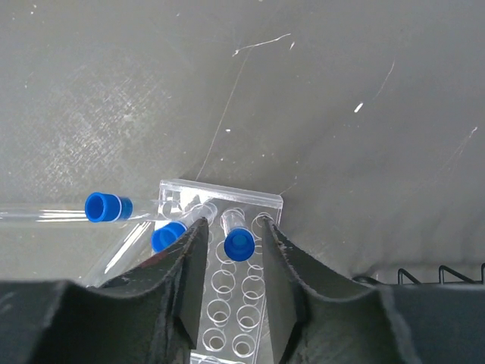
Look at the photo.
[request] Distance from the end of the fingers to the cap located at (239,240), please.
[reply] Estimated at 25 mm.
